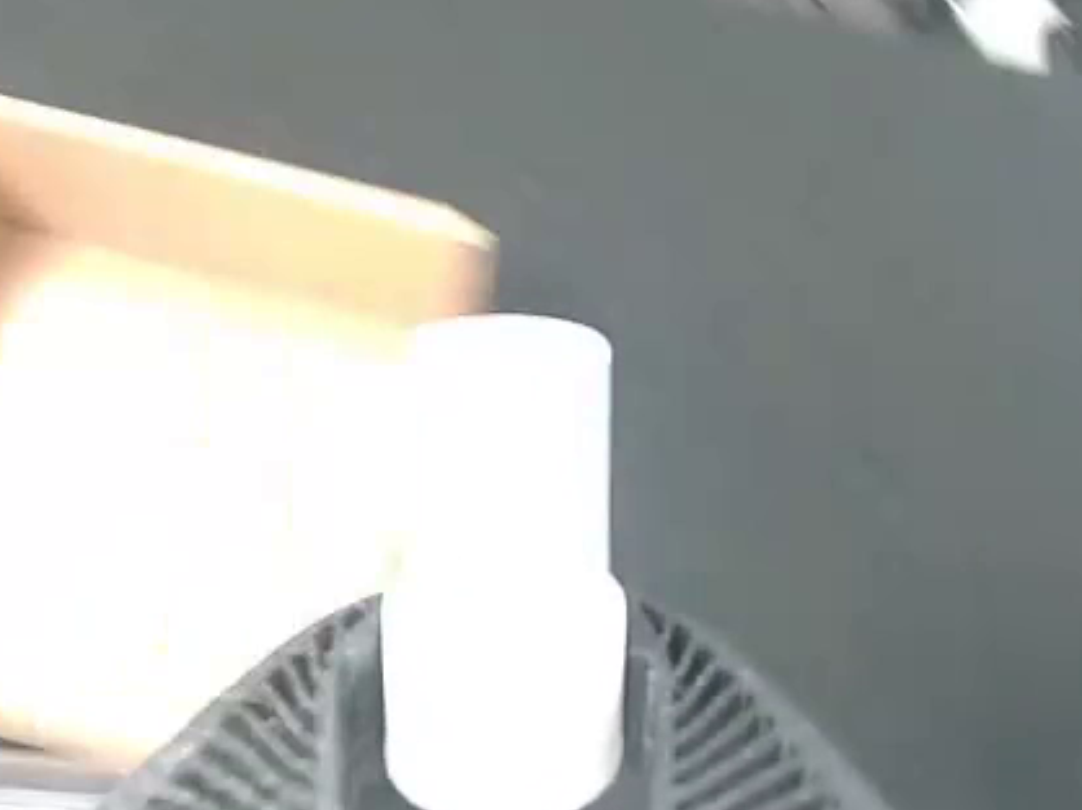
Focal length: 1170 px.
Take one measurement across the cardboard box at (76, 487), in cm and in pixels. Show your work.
True span ≈ 15.6 cm
Edge pixels: (9, 735), (171, 138)
Apparent span = √((171 - 9)² + (735 - 138)²) = 619 px
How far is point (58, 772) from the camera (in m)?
0.258
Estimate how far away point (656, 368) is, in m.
0.342
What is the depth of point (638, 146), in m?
0.376
